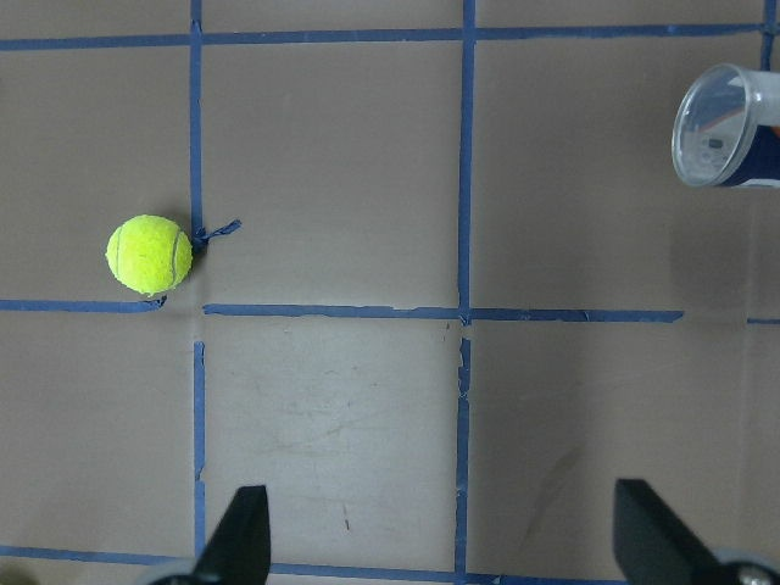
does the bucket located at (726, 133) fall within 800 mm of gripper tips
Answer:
yes
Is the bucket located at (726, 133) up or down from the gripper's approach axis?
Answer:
up
